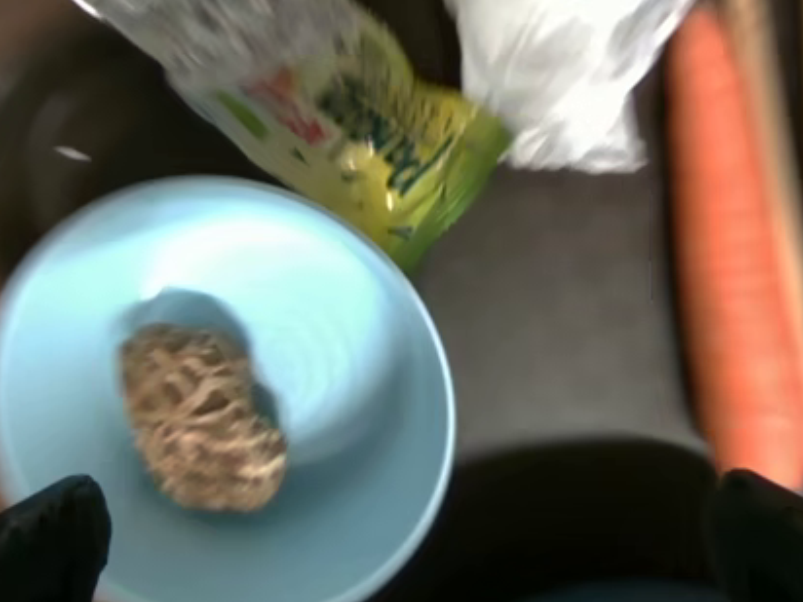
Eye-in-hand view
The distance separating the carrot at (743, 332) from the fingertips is 123 millimeters.
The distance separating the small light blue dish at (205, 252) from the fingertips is 120 millimeters.
